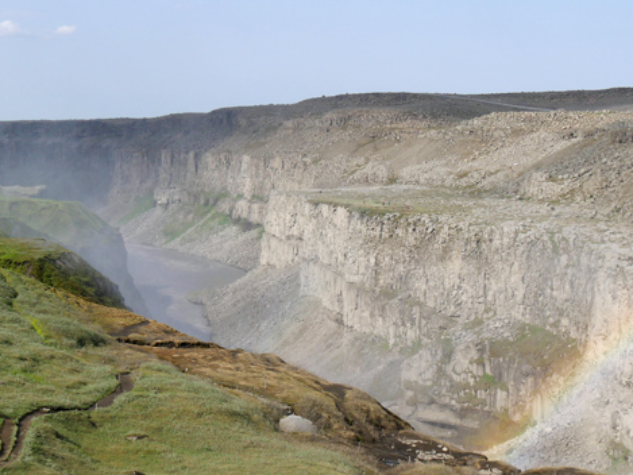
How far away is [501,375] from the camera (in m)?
79.4

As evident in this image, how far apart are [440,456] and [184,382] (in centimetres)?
1900

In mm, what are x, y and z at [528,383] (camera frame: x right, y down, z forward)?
(18787, 13115, 76482)

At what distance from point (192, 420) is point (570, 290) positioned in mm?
41146

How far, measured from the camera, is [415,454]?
60899 millimetres

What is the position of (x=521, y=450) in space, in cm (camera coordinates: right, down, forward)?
(1676, 1751, 7017)

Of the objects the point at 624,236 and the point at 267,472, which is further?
the point at 624,236

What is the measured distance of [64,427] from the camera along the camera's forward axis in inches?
1679

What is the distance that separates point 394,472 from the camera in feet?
174

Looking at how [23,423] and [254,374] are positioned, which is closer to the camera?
[23,423]

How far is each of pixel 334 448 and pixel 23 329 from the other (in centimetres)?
2606

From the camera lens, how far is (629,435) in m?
66.0

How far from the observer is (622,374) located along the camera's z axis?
223 feet

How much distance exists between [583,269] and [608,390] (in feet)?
38.2

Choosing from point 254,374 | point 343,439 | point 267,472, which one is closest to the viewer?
point 267,472

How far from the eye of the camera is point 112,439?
4375 cm

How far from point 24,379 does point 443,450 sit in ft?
101

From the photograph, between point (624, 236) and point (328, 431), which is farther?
point (624, 236)

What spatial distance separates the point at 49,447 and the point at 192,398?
50.3 feet

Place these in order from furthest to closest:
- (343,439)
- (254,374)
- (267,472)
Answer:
(254,374), (343,439), (267,472)

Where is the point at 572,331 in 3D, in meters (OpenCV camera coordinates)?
(22.32, 8.28, 75.59)

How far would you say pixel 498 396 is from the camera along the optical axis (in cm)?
7914

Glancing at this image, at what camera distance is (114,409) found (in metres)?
47.9
